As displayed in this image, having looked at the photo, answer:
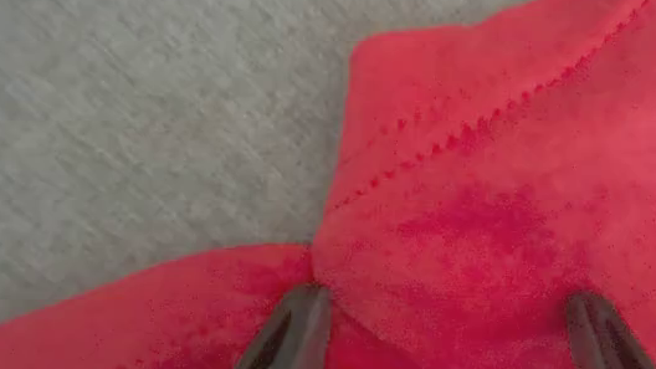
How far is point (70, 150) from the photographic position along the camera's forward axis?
0.095 m

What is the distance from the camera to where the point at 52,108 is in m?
0.095

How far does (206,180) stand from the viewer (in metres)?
0.097

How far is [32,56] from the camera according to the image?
94 millimetres

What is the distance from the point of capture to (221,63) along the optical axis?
96mm

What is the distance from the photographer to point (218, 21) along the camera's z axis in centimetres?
9.6

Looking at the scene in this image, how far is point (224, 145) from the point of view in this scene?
97 mm
